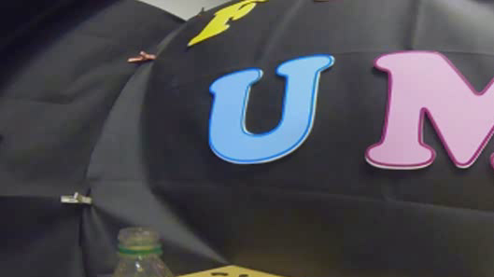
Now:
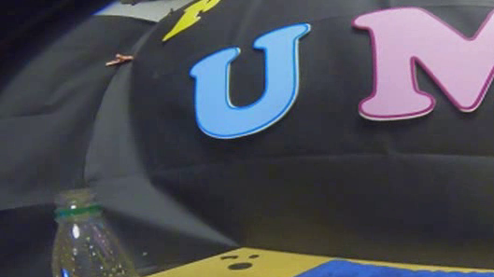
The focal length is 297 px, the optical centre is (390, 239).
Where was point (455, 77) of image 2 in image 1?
[457, 133]
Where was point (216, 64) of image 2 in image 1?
[237, 84]
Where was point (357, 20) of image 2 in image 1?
[379, 61]
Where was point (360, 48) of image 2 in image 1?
[377, 90]
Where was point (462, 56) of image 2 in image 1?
[468, 111]
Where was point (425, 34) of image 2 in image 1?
[439, 84]
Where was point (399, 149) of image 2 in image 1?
[394, 194]
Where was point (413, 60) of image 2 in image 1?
[423, 111]
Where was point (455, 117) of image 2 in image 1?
[450, 171]
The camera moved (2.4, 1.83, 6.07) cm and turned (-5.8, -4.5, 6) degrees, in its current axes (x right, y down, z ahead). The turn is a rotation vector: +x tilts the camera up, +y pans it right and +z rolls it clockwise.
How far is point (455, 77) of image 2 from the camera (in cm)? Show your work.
Match in image 1: (457, 133)
Lens distortion: too large to triangulate
Depth by eye ≈ 41.7 cm
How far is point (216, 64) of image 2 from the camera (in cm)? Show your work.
Match in image 1: (237, 84)
Lens distortion: too large to triangulate
Depth by eye ≈ 52.9 cm
